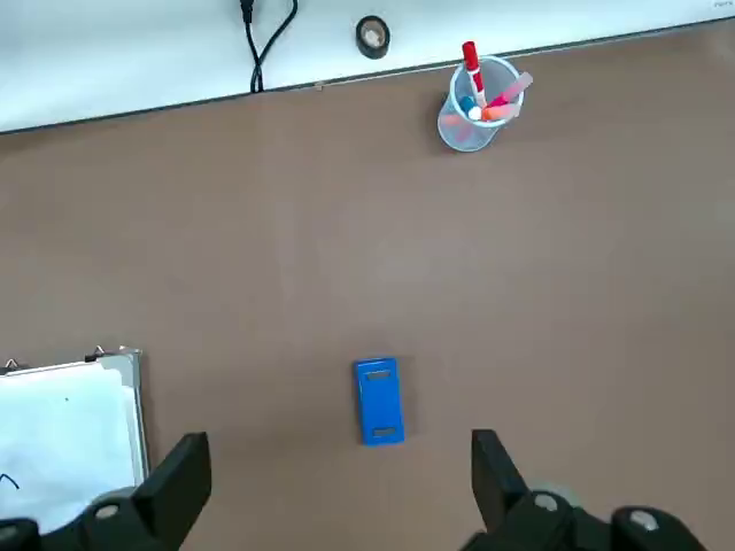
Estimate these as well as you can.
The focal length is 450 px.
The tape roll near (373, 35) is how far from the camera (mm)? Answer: 634 millimeters
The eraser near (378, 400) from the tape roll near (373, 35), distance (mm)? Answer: 509 millimeters
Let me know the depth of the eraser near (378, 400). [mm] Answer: 568 millimeters
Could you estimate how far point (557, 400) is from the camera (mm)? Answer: 603 millimeters
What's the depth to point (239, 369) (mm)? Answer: 602 millimeters
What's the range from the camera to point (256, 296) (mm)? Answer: 609 millimeters
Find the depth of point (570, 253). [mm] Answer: 617 millimeters
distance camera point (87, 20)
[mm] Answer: 633 millimeters
